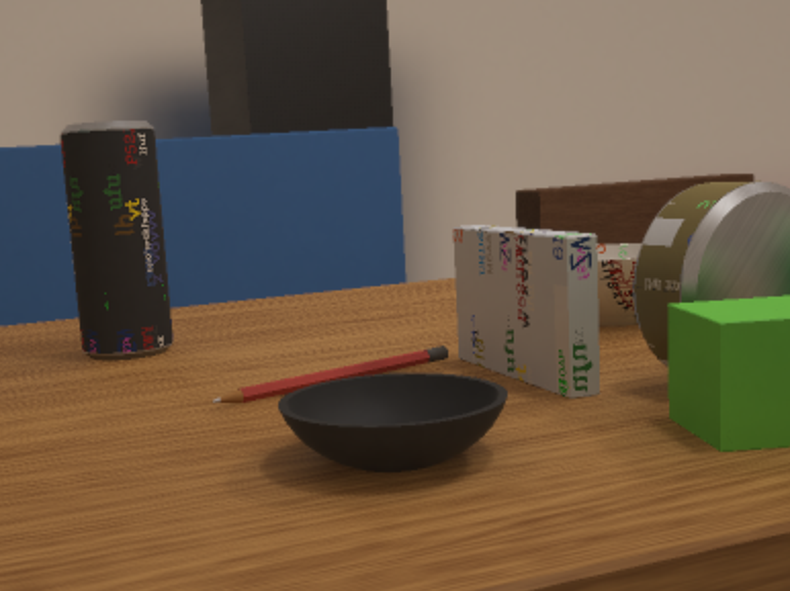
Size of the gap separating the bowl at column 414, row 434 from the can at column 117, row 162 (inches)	9
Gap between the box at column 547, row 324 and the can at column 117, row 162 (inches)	7
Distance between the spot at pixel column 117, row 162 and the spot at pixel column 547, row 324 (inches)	10
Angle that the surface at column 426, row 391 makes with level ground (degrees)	60
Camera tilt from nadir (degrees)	83
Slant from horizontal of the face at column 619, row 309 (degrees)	45
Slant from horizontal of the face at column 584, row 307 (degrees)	90
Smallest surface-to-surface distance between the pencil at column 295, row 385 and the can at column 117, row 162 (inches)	5
